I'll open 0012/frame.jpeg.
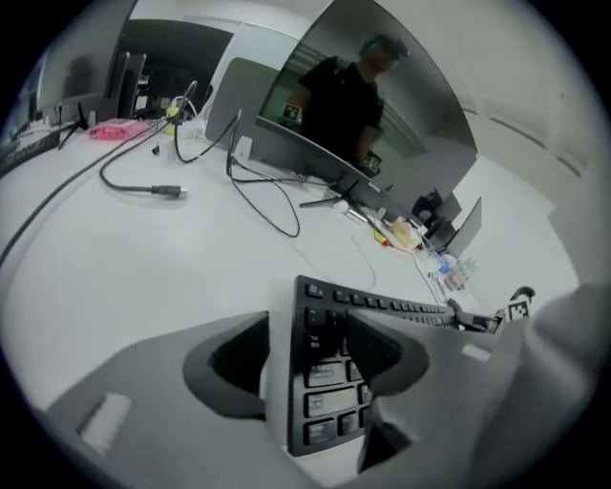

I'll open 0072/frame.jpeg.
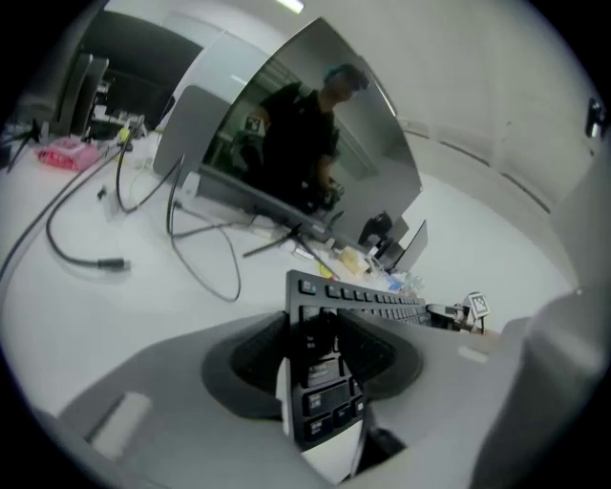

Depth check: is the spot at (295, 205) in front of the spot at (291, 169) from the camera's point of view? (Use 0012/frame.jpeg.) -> Yes
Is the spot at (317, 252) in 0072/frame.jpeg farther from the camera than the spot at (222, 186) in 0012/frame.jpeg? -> Yes
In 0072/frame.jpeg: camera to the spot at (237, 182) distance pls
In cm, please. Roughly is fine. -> 25
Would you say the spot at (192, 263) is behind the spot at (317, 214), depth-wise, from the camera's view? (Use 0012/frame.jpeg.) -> No
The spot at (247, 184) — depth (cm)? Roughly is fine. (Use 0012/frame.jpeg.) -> 26
